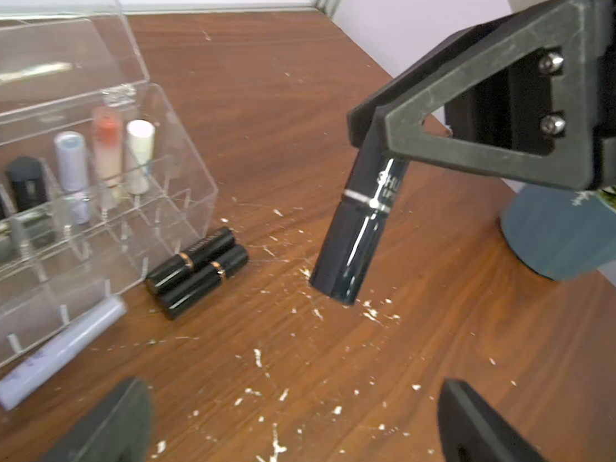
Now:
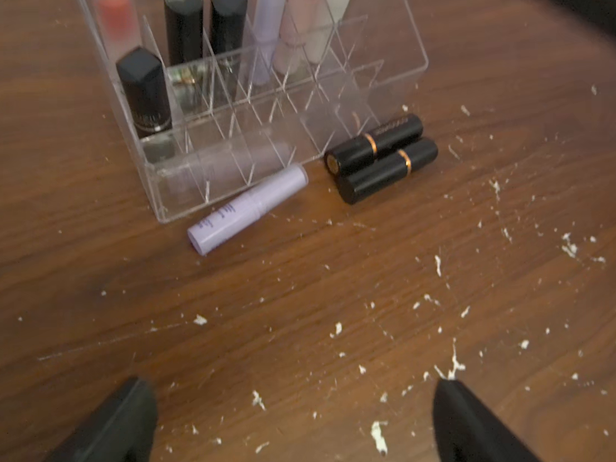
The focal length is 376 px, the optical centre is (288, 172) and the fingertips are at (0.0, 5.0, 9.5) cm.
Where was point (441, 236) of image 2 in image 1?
[259, 329]
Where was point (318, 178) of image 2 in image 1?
[139, 302]
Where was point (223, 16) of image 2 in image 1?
[19, 181]
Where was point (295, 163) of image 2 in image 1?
[113, 293]
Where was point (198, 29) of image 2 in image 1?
out of view
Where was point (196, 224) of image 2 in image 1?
[1, 380]
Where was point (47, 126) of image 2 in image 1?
out of view
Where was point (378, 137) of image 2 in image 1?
[194, 253]
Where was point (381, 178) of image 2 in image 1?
[198, 290]
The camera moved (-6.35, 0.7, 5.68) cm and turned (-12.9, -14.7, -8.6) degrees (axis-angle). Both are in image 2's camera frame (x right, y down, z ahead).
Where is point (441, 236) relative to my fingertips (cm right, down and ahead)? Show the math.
In image 1: (259, 329)
Lens distortion: small
Corrected for the turn = (259, 329) rotated by (12.9, 14.7, 8.6) degrees = (339, 239)
Disparity in x = 339 − 441 = -102 px
Pixels from centre = 339 − 288 = 51 px
Depth = (focal length × move right − pixels from centre × move ahead) ÷ disparity = (376 × (-6.35) − 51 × 5.68) ÷ (-102) = (-2387.6 − 289.68) ÷ (-102) = -2677.28 ÷ (-102) = 26.2 cm
Right of the camera ≈ 10.6 cm
Down from the camera ≈ 4.1 cm
Offset = (right, down, depth) − fingertips = (10.6, 4.1, 26.2) − (0.0, 5.0, 9.5) = (10.6, -0.9, 16.7) cm
Between the fingers? no
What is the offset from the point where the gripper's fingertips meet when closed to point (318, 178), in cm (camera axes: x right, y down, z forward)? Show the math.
In image 1: (139, 302)
Lens distortion: small
Corrected for the turn = (139, 302) rotated by (12.9, 14.7, 8.6) degrees = (237, 193)
Disparity in x = 237 − 318 = -81 px
Pixels from centre = 237 − 288 = -51 px
Depth = (focal length × move right − pixels from centre × move ahead) ÷ disparity = (376 × (-6.35) − (-51) × 5.68) ÷ (-81) = (-2387.6 − (-289.68)) ÷ (-81) = -2097.92 ÷ (-81) = 25.9 cm
Right of the camera = (x − centre x) × depth ÷ focal length = (318 − 288) × 25.9 ÷ 376 = 2.1 cm
Down from the camera = (y − centre y) × depth ÷ focal length = (178 − 172) × 25.9 ÷ 376 = 0.4 cm
Offset = (right, down, depth) − fingertips = (2.1, 0.4, 25.9) − (0.0, 5.0, 9.5) = (2.1, -4.6, 16.4) cm
Between the fingers? no
